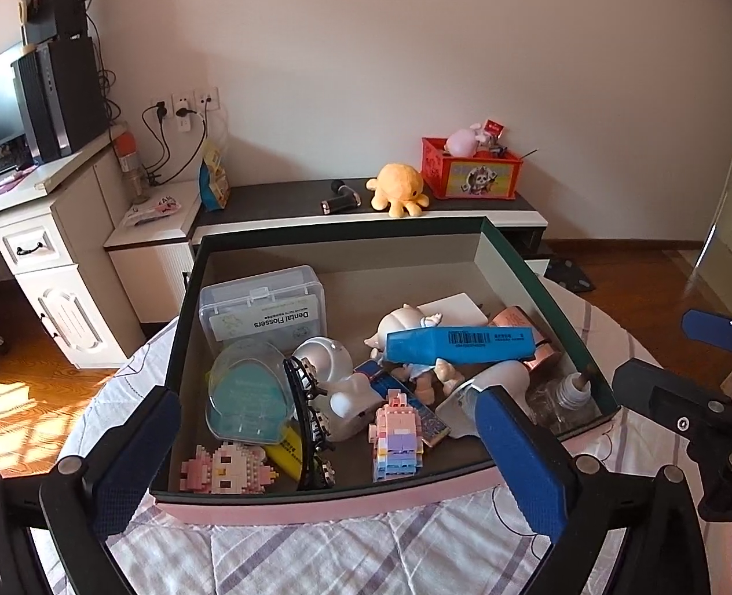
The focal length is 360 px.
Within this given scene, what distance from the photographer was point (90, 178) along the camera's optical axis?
2.558ft

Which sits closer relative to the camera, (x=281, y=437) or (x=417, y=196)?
(x=281, y=437)

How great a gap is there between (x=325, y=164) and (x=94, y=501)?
1315 millimetres

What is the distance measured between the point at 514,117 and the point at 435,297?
4.202ft

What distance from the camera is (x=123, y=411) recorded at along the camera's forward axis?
216 millimetres

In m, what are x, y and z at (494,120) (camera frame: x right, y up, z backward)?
(0.528, 0.690, -1.234)

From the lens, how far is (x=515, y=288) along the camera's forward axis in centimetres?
30.3

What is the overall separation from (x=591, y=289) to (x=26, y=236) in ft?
7.24

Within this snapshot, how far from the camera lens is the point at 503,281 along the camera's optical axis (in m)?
0.32

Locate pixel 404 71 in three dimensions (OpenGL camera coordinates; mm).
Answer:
(156, 784, -1067)

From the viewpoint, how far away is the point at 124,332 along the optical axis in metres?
1.00

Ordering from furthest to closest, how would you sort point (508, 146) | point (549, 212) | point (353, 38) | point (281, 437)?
point (549, 212) > point (508, 146) > point (353, 38) > point (281, 437)

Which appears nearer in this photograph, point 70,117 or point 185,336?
point 185,336

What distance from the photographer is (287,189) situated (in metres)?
1.20

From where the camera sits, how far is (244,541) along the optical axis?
0.17 metres

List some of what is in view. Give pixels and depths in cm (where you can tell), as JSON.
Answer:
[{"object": "clear floss case", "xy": [261, 307]}, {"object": "teal clear case", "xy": [246, 397]}, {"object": "black comb", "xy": [307, 420], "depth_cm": 18.3}, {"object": "blue highlighter", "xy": [458, 343], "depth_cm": 22.2}, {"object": "dark green box", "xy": [510, 258], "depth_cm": 30.7}, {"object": "yellow plush octopus", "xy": [398, 189], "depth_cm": 105.3}]

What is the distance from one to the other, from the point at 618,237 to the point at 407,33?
1.71 meters

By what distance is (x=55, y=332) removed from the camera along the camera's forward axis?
864 millimetres
